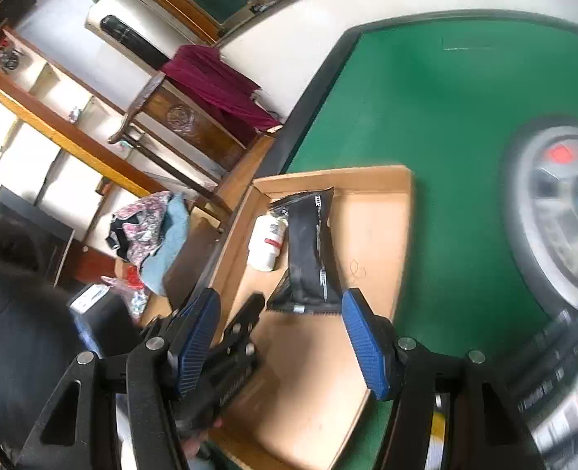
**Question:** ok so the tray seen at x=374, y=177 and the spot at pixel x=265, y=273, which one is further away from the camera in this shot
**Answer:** the spot at pixel x=265, y=273

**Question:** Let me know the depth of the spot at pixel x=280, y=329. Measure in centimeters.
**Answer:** 24.7 cm

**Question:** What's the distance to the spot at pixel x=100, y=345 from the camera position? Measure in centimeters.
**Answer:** 9.8 cm

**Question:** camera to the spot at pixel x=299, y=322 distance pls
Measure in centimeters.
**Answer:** 23.8 cm

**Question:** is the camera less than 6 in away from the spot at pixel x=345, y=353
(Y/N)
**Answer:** N

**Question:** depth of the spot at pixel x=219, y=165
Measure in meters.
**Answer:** 0.975 m

